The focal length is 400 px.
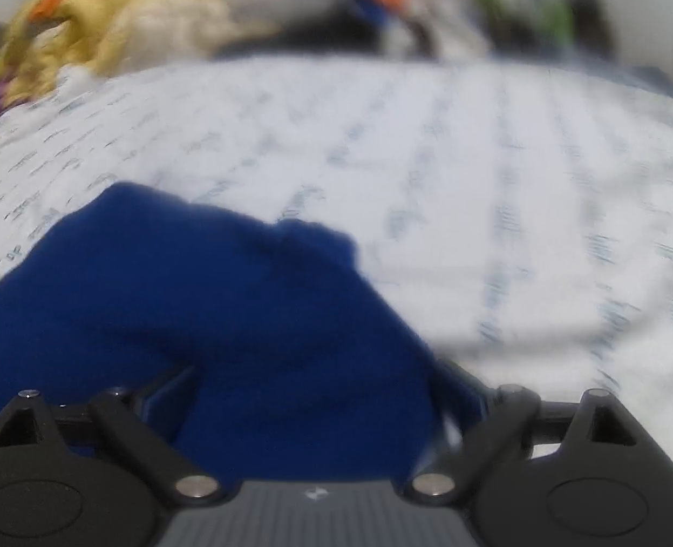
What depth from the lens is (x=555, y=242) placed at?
0.224 m

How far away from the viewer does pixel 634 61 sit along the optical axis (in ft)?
5.984

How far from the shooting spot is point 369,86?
46.6 cm

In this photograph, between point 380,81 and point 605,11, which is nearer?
point 380,81

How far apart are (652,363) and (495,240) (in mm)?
117

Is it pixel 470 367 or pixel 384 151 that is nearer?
pixel 470 367

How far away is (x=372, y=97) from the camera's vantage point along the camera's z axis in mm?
437

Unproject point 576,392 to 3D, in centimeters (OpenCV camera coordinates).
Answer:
(10.4, 5.1, 14.7)

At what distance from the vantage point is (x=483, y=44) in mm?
651

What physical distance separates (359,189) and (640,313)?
0.661ft

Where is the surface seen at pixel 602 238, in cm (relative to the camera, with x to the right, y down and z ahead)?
(17.5, -2.3, 22.4)

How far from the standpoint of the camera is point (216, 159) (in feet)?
1.090

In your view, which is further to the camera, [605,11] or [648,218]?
[605,11]

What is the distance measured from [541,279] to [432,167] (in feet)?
0.453

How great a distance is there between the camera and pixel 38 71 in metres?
0.626

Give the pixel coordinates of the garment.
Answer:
(192, 322)

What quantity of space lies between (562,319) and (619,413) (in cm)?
11.5

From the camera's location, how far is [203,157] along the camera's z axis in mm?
338
